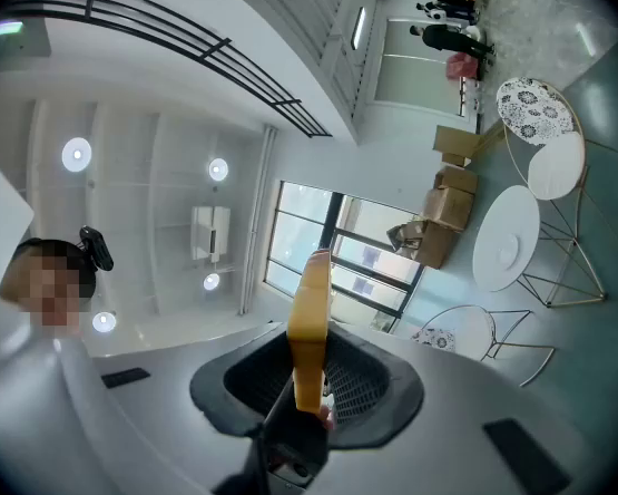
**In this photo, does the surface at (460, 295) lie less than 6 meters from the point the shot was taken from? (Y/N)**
Y

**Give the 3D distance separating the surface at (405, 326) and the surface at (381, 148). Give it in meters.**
4.347 meters

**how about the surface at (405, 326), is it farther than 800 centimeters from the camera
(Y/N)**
N

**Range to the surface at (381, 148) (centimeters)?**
327.3 centimeters

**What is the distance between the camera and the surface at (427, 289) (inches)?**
135.3 inches

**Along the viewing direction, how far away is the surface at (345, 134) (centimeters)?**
297.5 centimeters

